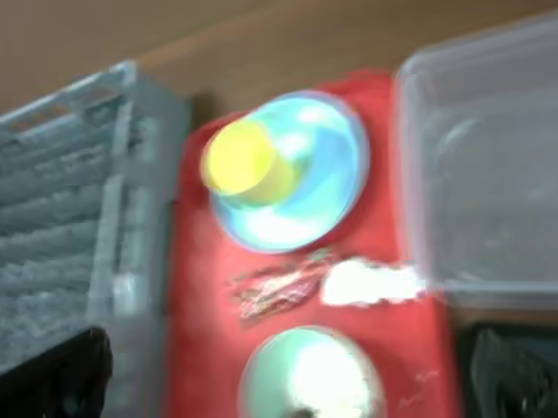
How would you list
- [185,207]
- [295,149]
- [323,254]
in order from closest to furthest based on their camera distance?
1. [323,254]
2. [295,149]
3. [185,207]

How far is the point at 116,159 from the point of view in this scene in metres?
0.446

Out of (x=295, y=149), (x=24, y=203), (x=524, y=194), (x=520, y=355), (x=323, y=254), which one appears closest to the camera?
(x=520, y=355)

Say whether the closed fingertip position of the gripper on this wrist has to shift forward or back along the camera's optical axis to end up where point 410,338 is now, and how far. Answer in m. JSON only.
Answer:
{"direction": "forward", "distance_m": 0.239}

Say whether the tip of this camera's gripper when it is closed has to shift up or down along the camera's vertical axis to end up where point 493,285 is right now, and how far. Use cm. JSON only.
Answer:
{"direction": "down", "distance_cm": 3.1}

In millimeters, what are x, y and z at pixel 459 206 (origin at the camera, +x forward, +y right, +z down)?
(346, 169, -3)

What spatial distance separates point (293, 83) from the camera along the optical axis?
1.594 feet

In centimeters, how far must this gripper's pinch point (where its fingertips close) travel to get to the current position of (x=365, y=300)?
27.1

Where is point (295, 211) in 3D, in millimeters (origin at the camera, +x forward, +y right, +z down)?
(420, 19, 3)

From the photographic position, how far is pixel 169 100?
52.5 cm

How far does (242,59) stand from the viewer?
54.3 cm

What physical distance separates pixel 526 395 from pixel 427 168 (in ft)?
1.055

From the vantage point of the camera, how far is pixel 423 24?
421mm

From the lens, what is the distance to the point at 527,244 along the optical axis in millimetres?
312

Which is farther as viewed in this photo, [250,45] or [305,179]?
[250,45]

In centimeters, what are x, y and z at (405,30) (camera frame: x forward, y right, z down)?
(43.0, 14.7, -20.7)

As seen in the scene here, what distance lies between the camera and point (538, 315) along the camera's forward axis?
0.295 m

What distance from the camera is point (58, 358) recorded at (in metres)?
0.076

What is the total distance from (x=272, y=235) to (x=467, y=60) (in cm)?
25.3

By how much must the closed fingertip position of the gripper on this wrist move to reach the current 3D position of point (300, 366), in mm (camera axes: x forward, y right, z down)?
(270, 18, 118)

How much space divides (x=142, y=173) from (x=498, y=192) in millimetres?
392

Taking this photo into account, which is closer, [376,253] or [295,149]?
[376,253]

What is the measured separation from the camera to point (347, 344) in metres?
0.354

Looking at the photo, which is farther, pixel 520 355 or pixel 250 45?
pixel 250 45

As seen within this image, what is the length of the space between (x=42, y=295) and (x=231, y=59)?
44.9cm

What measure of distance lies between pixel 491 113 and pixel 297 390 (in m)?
0.326

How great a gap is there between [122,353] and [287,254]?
20.5 cm
